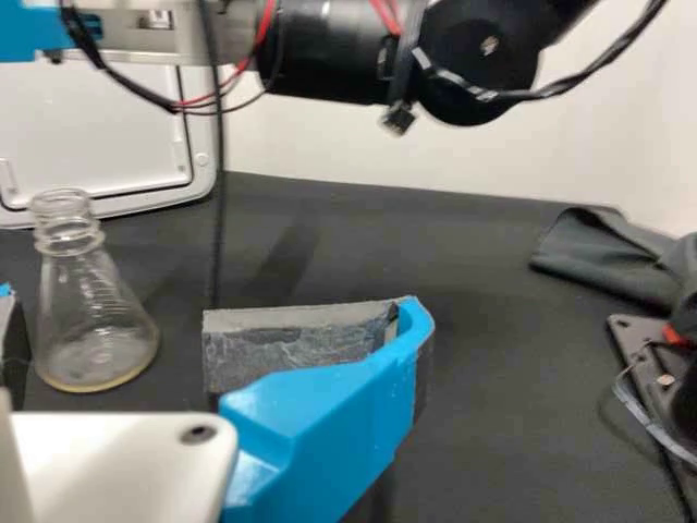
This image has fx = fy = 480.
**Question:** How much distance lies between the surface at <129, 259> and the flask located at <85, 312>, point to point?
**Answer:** About 19.0 centimeters apart.

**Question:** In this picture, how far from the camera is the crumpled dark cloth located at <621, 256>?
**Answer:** Somewhere near 54.7 centimeters.

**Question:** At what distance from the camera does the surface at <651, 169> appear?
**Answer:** Its depth is about 68.8 centimeters.

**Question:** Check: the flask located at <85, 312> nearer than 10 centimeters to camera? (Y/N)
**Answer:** N

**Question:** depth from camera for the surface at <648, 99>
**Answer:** Estimated at 64.6 centimeters.

